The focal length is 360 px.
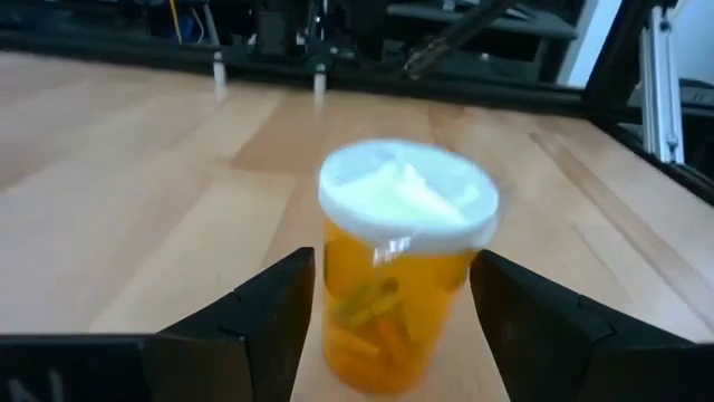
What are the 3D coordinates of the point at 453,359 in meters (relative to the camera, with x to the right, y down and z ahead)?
(0.032, 0.053, 0.125)

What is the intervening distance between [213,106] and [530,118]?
0.32 meters

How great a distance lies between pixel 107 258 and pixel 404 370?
0.420ft

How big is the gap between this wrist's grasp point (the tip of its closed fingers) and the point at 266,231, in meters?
0.09

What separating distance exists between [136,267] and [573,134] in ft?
1.26

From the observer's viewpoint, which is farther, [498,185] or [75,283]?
[498,185]

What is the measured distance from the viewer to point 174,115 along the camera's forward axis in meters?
0.29

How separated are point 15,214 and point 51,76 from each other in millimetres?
259

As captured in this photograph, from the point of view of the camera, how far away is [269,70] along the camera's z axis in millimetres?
386

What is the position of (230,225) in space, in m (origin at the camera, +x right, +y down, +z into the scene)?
(-0.064, 0.010, 0.177)

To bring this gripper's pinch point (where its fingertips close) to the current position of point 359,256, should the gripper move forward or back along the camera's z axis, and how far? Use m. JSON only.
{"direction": "back", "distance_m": 0.021}

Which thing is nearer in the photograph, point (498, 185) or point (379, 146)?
point (379, 146)

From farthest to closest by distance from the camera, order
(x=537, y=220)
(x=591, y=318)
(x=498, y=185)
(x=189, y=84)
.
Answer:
(x=189, y=84) > (x=498, y=185) > (x=537, y=220) > (x=591, y=318)

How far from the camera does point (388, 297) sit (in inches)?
3.60

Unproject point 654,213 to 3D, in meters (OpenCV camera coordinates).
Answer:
(0.191, 0.006, 0.232)

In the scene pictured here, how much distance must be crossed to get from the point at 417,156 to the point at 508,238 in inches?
4.23

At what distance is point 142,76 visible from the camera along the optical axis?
375mm

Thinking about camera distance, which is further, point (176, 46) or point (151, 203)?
point (176, 46)

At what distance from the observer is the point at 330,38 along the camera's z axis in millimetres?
424

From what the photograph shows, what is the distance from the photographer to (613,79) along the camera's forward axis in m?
0.38

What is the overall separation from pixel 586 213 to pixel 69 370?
0.827ft

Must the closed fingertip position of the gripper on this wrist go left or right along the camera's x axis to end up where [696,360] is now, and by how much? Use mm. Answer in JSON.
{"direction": "right", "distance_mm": 29}

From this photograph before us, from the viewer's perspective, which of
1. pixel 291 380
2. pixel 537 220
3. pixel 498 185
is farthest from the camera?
pixel 498 185

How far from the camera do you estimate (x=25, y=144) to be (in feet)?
0.74

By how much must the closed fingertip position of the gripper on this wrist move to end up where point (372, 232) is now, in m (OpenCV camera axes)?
(-0.007, -0.013, -0.026)

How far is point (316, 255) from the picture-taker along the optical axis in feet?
0.54

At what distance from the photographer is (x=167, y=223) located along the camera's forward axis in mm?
172
